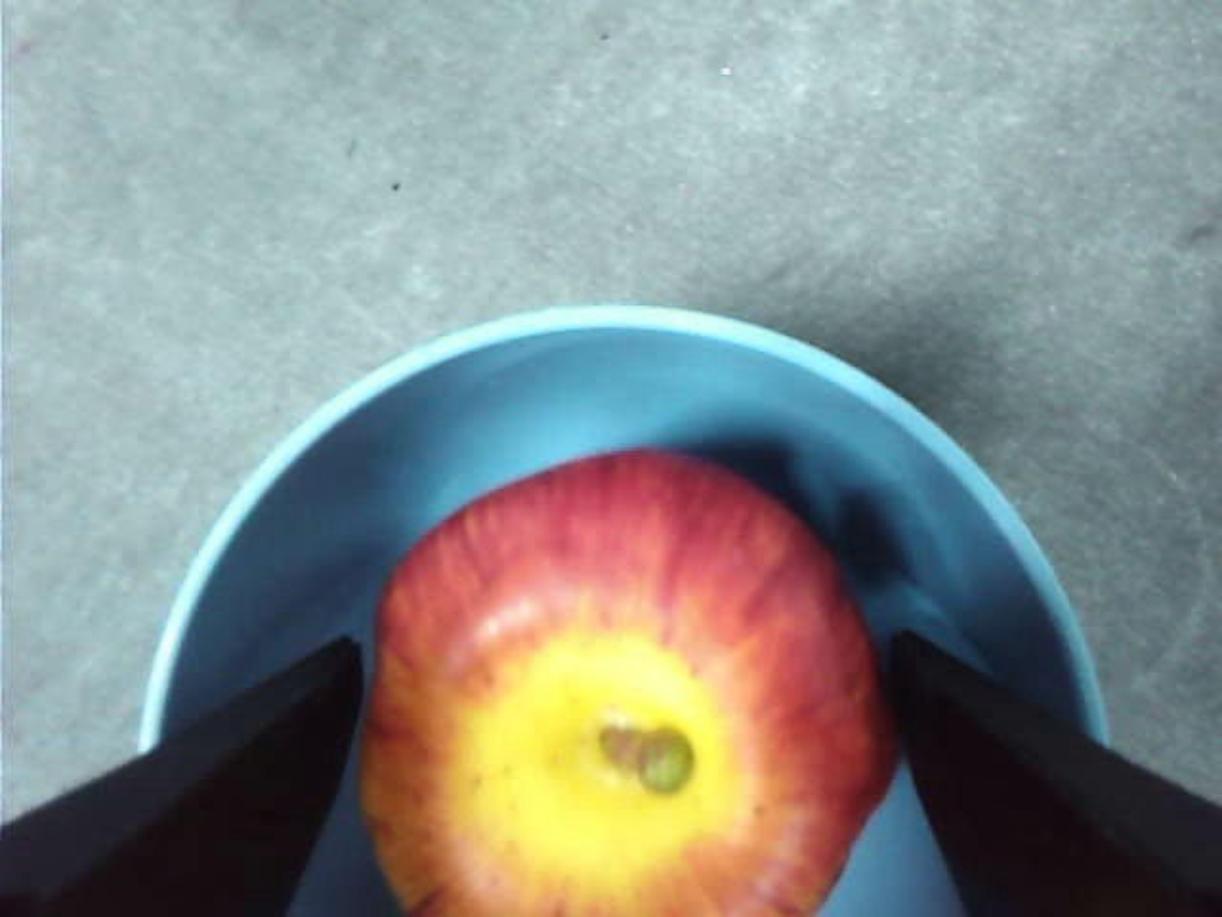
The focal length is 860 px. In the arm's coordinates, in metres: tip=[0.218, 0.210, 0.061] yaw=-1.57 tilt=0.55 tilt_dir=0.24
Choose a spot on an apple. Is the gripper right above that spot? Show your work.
Apple: at (631, 717)
Where the gripper would land: (633, 662)
Offset right in the picture ≈ 0.003 m
Offset up in the picture ≈ -0.004 m
Picture right, in the arm's axes = (cos(yaw), sin(yaw)) = (cos(-1.57), sin(-1.57)) = (0.001, -1.000)
Picture up, in the arm's axes = (-sin(yaw), cos(yaw)) = (1.000, 0.001)
Move = offset right × picture right + offset up × picture up = 0.003 × (0.001, -1.000) + (-0.004) × (1.000, 0.001) = (-0.004, -0.003) m
New position = tip + move = (0.218, 0.210) + (-0.004, -0.003) = (0.214, 0.207) m
Distance to move = √((-0.004)² + (-0.003)²) = 0.005 m
Lined up (within 0.02 m)? 0.005 < 0.02, so yes
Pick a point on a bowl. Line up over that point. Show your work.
Bowl: at (503, 400)
Where the gripper would land: (633, 662)
Offset right in the picture ≈ -0.019 m
Offset up in the picture ≈ 0.038 m
Picture right, in the arm's axes = (cos(yaw), sin(yaw)) = (cos(-1.57), sin(-1.57)) = (0.001, -1.000)
Picture up, in the arm's axes = (-sin(yaw), cos(yaw)) = (1.000, 0.001)
Move = offset right × picture right + offset up × picture up = -0.019 × (0.001, -1.000) + 0.038 × (1.000, 0.001) = (0.038, 0.019) m
New position = tip + move = (0.218, 0.210) + (0.038, 0.019) = (0.256, 0.229) m
Distance to move = √(0.038² + 0.019²) = 0.042 m
Lined up already (within 0.02 m)? 0.042 ≥ 0.02, so no
